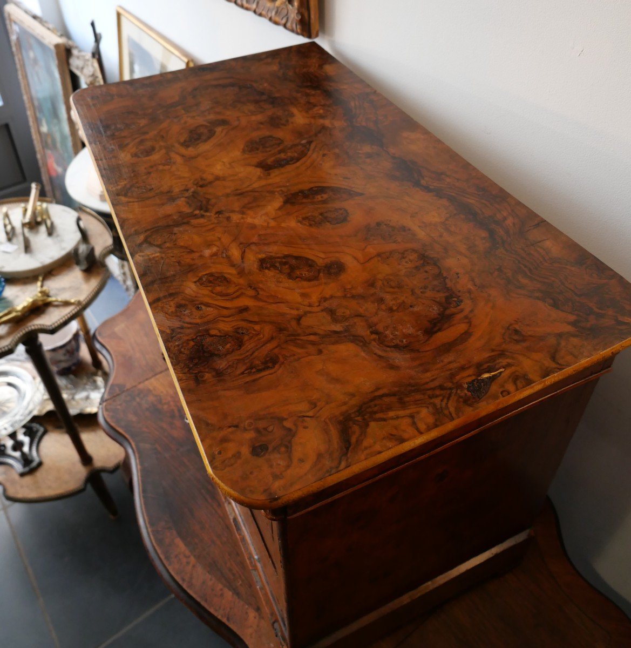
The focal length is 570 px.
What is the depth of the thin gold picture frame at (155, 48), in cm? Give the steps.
Edge pixels: (118, 60), (193, 60)
Actual size ≈ 21.5 cm
Size in the image = 193 − 118 = 75 px
Distance = focal length × actual size / size in the image = 570 × 21.5 / 75 = 163.4 cm
